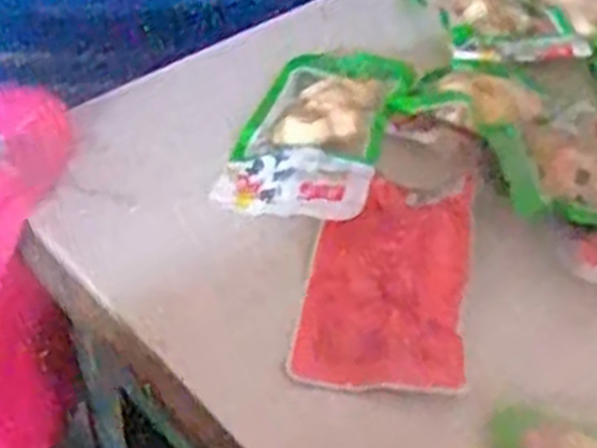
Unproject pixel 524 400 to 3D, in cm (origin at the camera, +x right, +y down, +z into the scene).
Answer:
(9.5, 7.4, 40.8)

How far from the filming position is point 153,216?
0.486 metres

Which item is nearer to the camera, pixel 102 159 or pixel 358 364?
pixel 358 364

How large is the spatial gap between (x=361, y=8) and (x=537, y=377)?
298mm

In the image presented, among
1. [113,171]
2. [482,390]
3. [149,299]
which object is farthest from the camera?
[113,171]

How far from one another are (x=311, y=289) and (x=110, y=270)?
0.096 metres

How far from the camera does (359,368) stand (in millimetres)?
424

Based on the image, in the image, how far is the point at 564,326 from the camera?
1.421 ft

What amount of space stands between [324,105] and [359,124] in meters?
0.028

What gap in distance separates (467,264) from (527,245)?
0.031 metres

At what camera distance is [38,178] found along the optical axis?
0.506m

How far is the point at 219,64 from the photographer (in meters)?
0.567

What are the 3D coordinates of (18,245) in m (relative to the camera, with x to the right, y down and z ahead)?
(-0.136, 0.011, 0.475)

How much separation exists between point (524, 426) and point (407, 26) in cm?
30.5

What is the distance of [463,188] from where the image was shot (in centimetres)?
48.9

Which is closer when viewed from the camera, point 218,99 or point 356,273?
point 356,273

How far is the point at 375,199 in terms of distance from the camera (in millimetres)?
485

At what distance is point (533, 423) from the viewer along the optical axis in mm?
399

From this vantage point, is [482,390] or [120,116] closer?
[482,390]

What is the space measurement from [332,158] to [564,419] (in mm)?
177

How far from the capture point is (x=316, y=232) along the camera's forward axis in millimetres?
478

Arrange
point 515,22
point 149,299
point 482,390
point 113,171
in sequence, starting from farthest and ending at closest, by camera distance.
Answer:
1. point 515,22
2. point 113,171
3. point 149,299
4. point 482,390

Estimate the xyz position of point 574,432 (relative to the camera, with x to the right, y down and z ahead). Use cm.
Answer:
(11.3, 8.5, 39.6)
